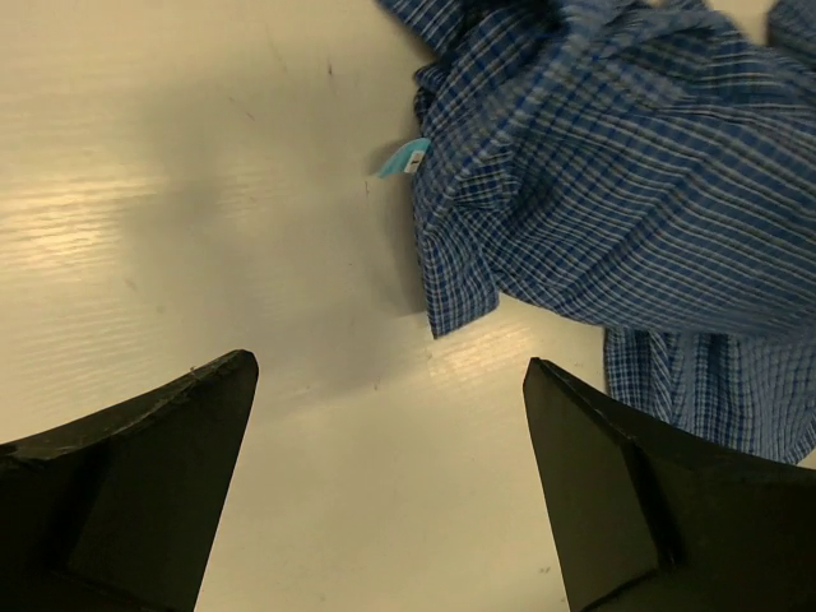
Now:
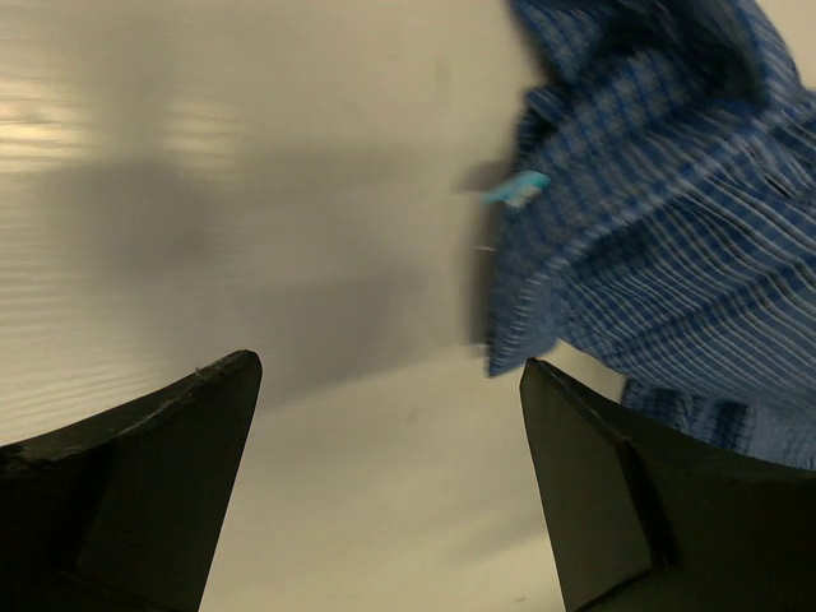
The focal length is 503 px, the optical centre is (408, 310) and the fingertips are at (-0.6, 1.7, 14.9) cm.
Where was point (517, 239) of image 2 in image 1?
[416, 200]
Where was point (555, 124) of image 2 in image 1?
[436, 94]
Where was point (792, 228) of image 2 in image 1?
[662, 139]
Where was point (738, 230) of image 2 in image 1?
[616, 151]
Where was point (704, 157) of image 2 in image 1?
[532, 87]
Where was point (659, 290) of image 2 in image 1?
[577, 227]
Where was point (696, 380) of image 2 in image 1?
[648, 313]
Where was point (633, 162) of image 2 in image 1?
[487, 108]
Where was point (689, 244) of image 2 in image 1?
[583, 176]
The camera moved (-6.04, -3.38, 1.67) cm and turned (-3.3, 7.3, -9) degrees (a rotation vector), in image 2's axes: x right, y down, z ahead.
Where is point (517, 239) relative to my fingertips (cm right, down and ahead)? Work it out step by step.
Match in image 1: (416, 200)
Lens distortion: small
With the camera's turn undone = (416, 200) rotated by (3.3, -7.3, 9) degrees = (371, 166)
Shift in x = 371 - 517 = -146 px
Pixels from centre = 371 - 408 = -37 px
Depth = (focal length * move right - pixels from centre * move ahead) / shift = (503 * (-6.04) - (-37) * 1.67) / (-146) = (-3038.12 - (-61.79)) / (-146) = -2976.33 / (-146) = 20.4 cm
Right of the camera = (x - centre x) * depth / focal length = (517 - 408) * 20.4 / 503 = 4.4 cm
Down from the camera = (y - centre y) * depth / focal length = (239 - 310) * 20.4 / 503 = -2.9 cm
From the fingertips = (right, down, depth) - fingertips = (4.4, -2.9, 20.4) - (-0.6, 1.7, 14.9) = (5.0, -4.6, 5.5) cm
Would the fingertips close on that exact spot? no
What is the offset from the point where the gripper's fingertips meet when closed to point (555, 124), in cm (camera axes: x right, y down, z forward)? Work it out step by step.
Match in image 1: (436, 94)
Lens distortion: small
With the camera's turn undone = (436, 94) rotated by (3.3, -7.3, 9) degrees = (409, 62)
Shift in x = 409 - 555 = -146 px
Pixels from centre = 409 - 408 = 1 px
Depth = (focal length * move right - pixels from centre * move ahead) / shift = (503 * (-6.04) - 1 * 1.67) / (-146) = (-3038.12 - 1.67) / (-146) = -3039.79 / (-146) = 20.8 cm
Right of the camera = (x - centre x) * depth / focal length = (555 - 408) * 20.8 / 503 = 6.1 cm
Down from the camera = (y - centre y) * depth / focal length = (124 - 310) * 20.8 / 503 = -7.7 cm
From the fingertips = (right, down, depth) - fingertips = (6.1, -7.7, 20.8) - (-0.6, 1.7, 14.9) = (6.7, -9.4, 5.9) cm
Would the fingertips close on that exact spot? no
